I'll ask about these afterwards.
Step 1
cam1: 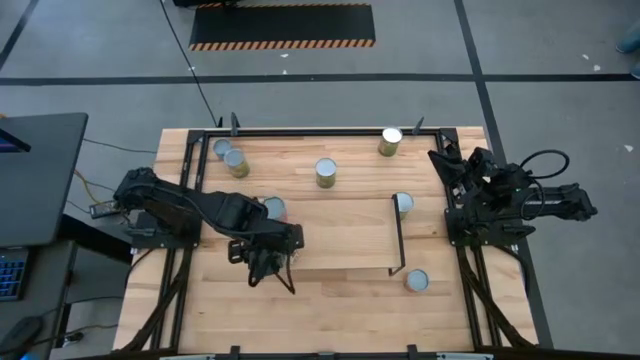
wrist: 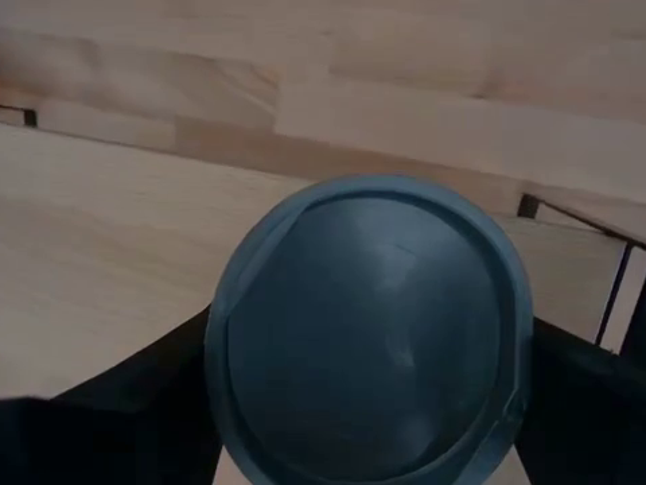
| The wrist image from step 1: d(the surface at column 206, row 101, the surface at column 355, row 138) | 11.4 cm |
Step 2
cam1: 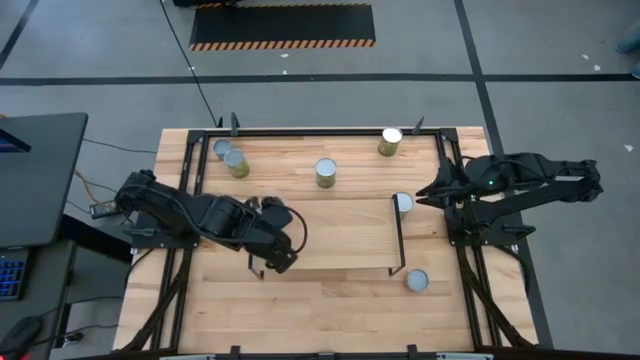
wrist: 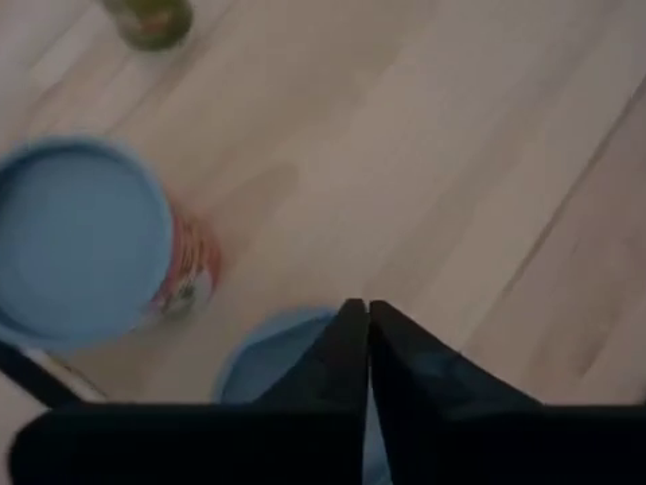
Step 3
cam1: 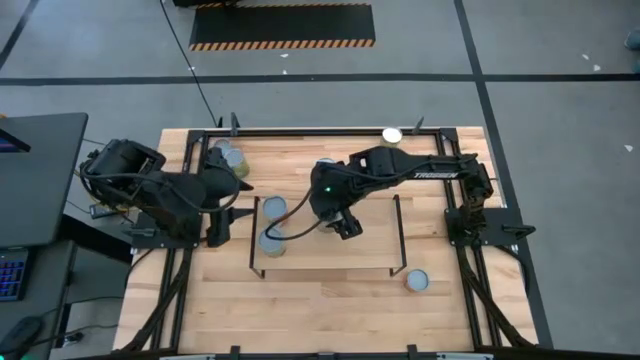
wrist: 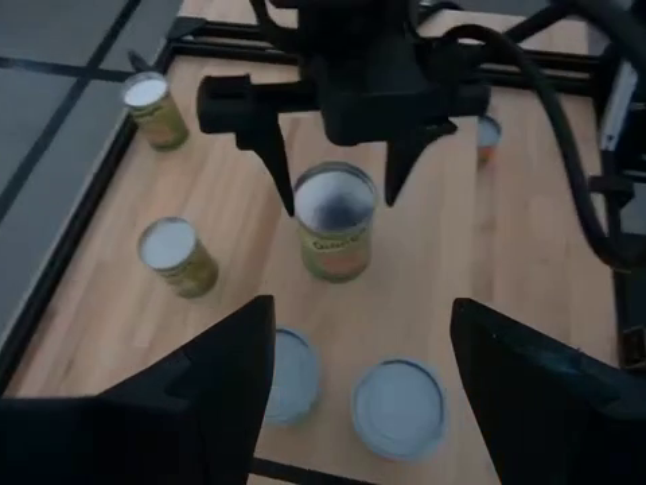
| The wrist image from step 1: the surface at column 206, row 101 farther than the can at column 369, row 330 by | 23.3 cm |
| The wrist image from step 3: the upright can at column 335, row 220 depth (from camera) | 33.3 cm |
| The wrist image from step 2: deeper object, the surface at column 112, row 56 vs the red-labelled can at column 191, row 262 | the surface at column 112, row 56 |
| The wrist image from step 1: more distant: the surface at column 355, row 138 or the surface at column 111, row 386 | the surface at column 355, row 138 |
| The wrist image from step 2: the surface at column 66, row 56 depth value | 37.8 cm |
